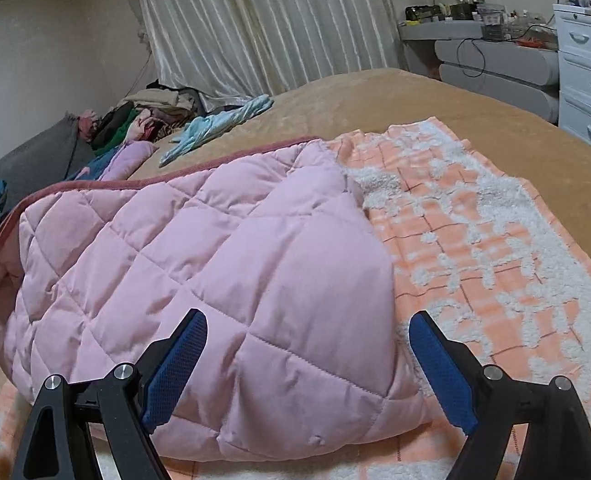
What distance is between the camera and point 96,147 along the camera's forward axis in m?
1.693

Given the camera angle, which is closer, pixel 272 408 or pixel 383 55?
pixel 272 408

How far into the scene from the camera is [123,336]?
14.2 centimetres

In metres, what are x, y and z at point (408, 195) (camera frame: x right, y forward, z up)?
(0.133, 0.310, 0.053)

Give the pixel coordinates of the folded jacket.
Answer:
(219, 268)

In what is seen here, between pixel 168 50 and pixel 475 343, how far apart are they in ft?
9.474

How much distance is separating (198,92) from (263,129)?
6.368 ft

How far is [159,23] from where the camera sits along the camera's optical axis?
5.889 feet

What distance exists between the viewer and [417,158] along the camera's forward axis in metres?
0.371

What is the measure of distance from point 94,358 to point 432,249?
0.290 metres

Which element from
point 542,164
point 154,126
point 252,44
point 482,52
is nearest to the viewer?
point 542,164

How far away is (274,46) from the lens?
2.073 metres

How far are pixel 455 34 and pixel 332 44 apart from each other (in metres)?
1.149

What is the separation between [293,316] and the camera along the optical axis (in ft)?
0.439

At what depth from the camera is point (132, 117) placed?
172.1 centimetres

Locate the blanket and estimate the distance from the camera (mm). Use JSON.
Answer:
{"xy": [493, 259], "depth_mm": 206}

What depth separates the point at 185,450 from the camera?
11.9cm

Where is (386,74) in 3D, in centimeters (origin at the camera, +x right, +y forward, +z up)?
(40.1, 105.9, 75.2)

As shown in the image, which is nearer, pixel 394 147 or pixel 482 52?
pixel 394 147
